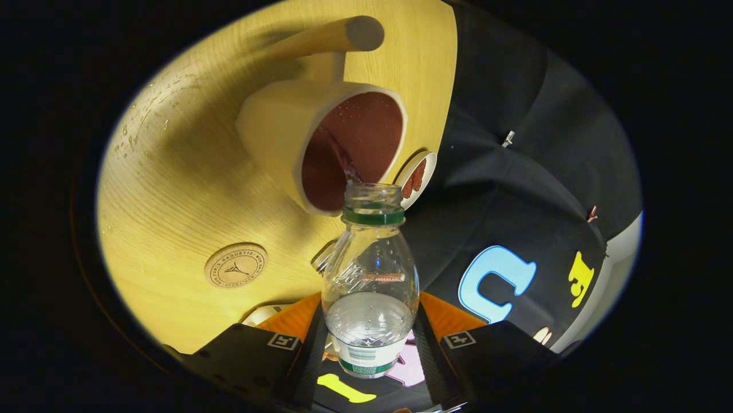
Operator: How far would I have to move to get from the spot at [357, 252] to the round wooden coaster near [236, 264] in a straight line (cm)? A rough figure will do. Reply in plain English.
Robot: Going straight from the spot at [357, 252] to the round wooden coaster near [236, 264] covers 23 cm.
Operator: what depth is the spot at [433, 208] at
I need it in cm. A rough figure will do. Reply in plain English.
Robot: From the viewpoint of this photo, the spot at [433, 208] is 67 cm away.
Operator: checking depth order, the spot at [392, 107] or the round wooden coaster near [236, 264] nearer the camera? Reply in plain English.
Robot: Depth-wise, of the spot at [392, 107] and the round wooden coaster near [236, 264], the nearer is the spot at [392, 107].
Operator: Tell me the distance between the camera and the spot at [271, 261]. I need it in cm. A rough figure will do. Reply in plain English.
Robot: The range from the camera to the spot at [271, 261] is 28 cm.
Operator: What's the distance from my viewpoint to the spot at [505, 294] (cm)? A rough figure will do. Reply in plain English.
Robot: The camera depth at the spot at [505, 294] is 47 cm.
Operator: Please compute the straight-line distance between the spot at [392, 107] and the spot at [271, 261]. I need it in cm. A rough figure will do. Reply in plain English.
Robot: The distance from the spot at [392, 107] to the spot at [271, 261] is 31 cm.
